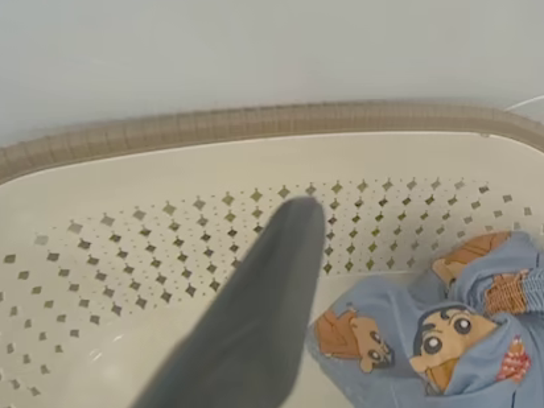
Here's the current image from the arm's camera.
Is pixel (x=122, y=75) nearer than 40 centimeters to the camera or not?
Yep.
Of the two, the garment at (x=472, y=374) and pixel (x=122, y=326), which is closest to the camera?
garment at (x=472, y=374)
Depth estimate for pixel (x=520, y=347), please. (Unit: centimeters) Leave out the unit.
26.7
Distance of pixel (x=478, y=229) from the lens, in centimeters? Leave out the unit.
33.8
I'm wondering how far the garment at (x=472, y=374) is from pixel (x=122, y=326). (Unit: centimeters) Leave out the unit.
18.7
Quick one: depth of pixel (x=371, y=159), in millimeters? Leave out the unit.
305
